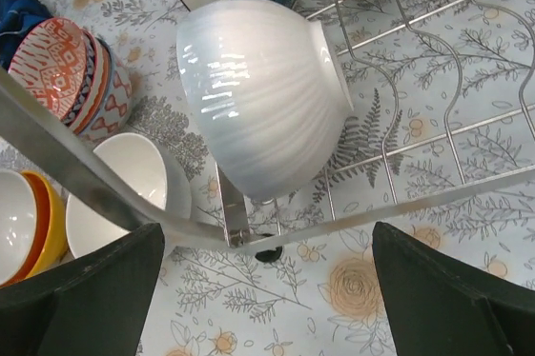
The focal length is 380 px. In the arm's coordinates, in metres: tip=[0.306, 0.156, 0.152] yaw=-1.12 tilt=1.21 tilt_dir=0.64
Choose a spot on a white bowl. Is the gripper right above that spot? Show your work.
White bowl: pixel (264, 84)
Going straight down, the gripper lands at: (358, 260)
Gap right in the image: about -0.001 m
Gap up in the image: about 0.067 m
Image right, in the arm's axes = (cos(yaw), sin(yaw)) = (cos(-1.12), sin(-1.12)) = (0.436, -0.900)
Image up, in the arm's axes = (-sin(yaw), cos(yaw)) = (0.900, 0.436)
Move = gap right * image right + gap up * image up = -0.001 * (0.436, -0.900) + 0.067 * (0.900, 0.436) = (0.060, 0.030) m
Target = tip + move = (0.306, 0.156) + (0.060, 0.030) = (0.366, 0.186) m
Length of the move = sqrt(0.060^2 + 0.030^2) = 0.067 m
Lined up (within 0.02 m)? 0.067 >= 0.02, so no
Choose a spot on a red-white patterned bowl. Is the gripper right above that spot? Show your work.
Red-white patterned bowl: pixel (48, 63)
Going straight down, the gripper lands at: (358, 260)
Gap right in the image: about -0.296 m
Gap up in the image: about 0.212 m
Image right, in the arm's axes = (cos(yaw), sin(yaw)) = (cos(-1.12), sin(-1.12)) = (0.436, -0.900)
Image up, in the arm's axes = (-sin(yaw), cos(yaw)) = (0.900, 0.436)
Move = gap right * image right + gap up * image up = -0.296 * (0.436, -0.900) + 0.212 * (0.900, 0.436) = (0.062, 0.359) m
Target = tip + move = (0.306, 0.156) + (0.062, 0.359) = (0.368, 0.515) m
Length of the move = sqrt(0.062^2 + 0.359^2) = 0.364 m
Lined up (within 0.02 m)? 0.364 >= 0.02, so no
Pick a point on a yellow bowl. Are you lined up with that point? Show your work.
Yellow bowl: pixel (54, 247)
Going straight down, the gripper lands at: (358, 260)
Gap right in the image: about -0.290 m
Gap up in the image: about 0.021 m
Image right, in the arm's axes = (cos(yaw), sin(yaw)) = (cos(-1.12), sin(-1.12)) = (0.436, -0.900)
Image up, in the arm's axes = (-sin(yaw), cos(yaw)) = (0.900, 0.436)
Move = gap right * image right + gap up * image up = -0.290 * (0.436, -0.900) + 0.021 * (0.900, 0.436) = (-0.108, 0.270) m
Target = tip + move = (0.306, 0.156) + (-0.108, 0.270) = (0.198, 0.426) m
Length of the move = sqrt((-0.108)^2 + 0.270^2) = 0.291 m
Lined up (within 0.02 m)? 0.291 >= 0.02, so no
